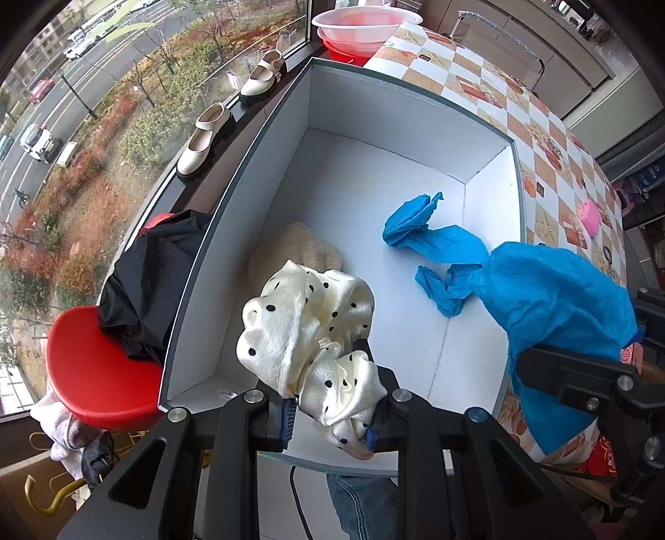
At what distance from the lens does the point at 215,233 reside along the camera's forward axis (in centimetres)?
13.1

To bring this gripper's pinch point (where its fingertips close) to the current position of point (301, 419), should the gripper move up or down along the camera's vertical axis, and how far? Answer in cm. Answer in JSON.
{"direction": "down", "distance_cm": 6.6}

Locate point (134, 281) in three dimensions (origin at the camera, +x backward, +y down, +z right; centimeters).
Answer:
(-35.5, -0.5, -33.6)

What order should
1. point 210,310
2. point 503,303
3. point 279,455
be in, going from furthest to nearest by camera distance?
point 210,310 > point 279,455 > point 503,303

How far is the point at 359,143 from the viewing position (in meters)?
0.254

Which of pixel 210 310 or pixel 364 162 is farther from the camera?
pixel 364 162

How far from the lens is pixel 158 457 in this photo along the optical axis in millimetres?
48

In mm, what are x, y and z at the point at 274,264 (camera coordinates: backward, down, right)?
(-188, -14, -38)

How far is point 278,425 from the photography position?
6.9 centimetres

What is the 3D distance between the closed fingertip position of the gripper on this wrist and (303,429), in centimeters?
7.2

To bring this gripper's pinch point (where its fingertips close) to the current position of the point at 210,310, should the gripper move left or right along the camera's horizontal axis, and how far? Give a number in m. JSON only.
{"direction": "left", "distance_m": 0.077}

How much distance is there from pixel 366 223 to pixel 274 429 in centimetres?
20.8

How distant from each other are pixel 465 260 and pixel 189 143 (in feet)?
2.418

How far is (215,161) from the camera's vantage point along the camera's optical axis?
0.656 m

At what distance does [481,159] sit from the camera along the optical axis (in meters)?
0.210

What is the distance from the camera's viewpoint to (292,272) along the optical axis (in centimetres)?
9.5

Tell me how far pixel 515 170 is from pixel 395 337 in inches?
7.61

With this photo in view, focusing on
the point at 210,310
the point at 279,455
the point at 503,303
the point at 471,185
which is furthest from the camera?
the point at 471,185

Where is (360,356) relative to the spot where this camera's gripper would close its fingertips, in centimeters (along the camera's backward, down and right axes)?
(5.1, -1.1, 1.1)

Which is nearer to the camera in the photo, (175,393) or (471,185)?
(175,393)

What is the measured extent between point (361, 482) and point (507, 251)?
47.8 centimetres

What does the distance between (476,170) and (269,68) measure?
2.572 feet

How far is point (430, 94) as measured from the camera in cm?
16.3

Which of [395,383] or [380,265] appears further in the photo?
[380,265]

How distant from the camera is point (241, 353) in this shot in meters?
0.068

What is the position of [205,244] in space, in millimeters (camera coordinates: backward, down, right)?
(-127, -21, -65)

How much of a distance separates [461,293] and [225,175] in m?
0.811
